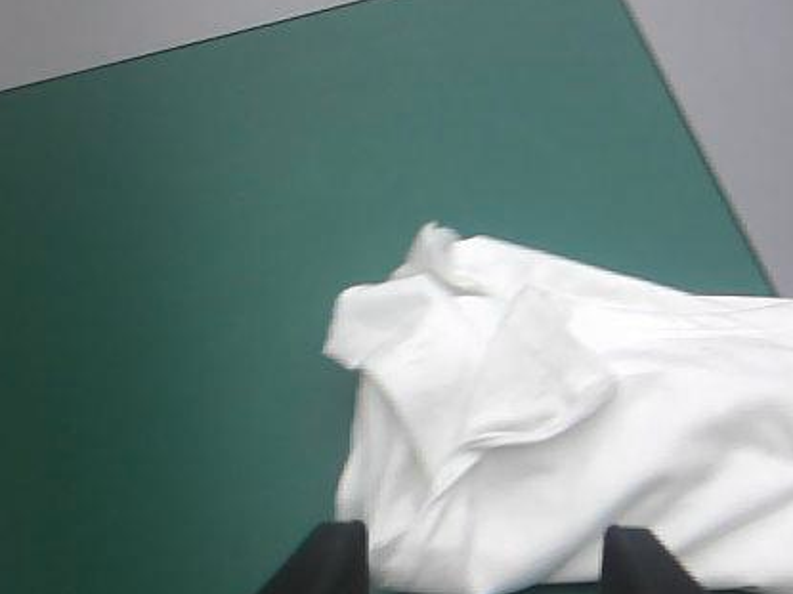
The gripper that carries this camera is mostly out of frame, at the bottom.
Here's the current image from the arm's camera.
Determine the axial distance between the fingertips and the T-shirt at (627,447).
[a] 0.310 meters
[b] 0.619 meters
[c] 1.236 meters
a
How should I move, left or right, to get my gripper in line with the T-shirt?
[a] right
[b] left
a
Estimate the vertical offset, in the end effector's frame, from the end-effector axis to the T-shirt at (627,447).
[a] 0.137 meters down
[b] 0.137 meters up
a
